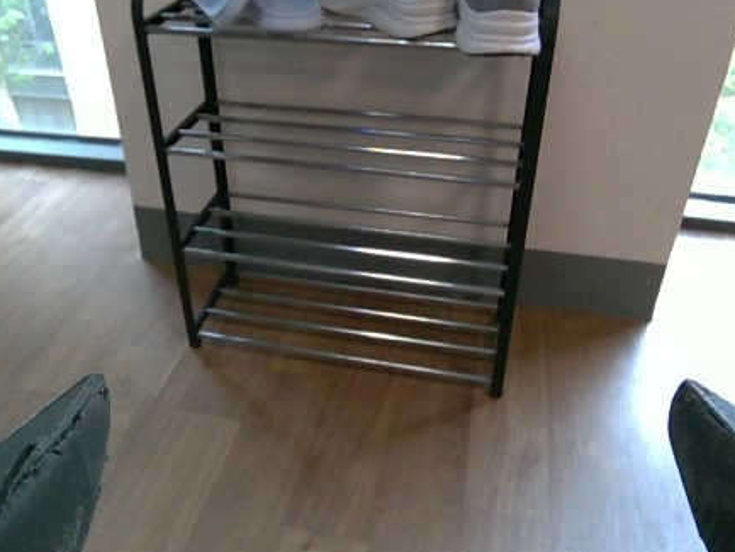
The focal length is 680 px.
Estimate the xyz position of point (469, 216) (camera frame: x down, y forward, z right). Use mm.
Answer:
(-103, 1170, 174)

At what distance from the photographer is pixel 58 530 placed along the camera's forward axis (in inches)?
3.25

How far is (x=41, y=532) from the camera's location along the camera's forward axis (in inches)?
3.11

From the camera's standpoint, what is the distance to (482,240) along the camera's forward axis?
3.909ft

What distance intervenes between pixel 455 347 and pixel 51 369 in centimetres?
67.4

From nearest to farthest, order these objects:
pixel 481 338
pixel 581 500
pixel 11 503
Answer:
pixel 11 503
pixel 581 500
pixel 481 338

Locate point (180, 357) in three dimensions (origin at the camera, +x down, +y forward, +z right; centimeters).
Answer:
(13.8, 114.1, -31.7)

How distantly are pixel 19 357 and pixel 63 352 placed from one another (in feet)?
0.244

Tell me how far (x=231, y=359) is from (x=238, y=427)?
0.154m

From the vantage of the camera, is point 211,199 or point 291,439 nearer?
point 291,439

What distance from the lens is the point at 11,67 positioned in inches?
65.73

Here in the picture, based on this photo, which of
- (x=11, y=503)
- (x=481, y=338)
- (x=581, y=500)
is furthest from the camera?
(x=481, y=338)

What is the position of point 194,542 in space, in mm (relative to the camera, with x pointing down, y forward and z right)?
(337, 856, -219)

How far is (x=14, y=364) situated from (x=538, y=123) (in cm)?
93.0

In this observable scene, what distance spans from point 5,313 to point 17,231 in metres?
0.311

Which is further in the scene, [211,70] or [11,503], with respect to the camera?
[211,70]

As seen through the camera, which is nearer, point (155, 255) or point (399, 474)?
point (399, 474)

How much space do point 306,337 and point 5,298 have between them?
61.1 cm

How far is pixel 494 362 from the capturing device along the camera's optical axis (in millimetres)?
1052

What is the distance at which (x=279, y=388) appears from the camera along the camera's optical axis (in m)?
1.077

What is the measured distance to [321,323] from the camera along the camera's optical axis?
1189 mm

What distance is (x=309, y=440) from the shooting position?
99.1 centimetres

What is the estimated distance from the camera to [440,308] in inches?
48.18
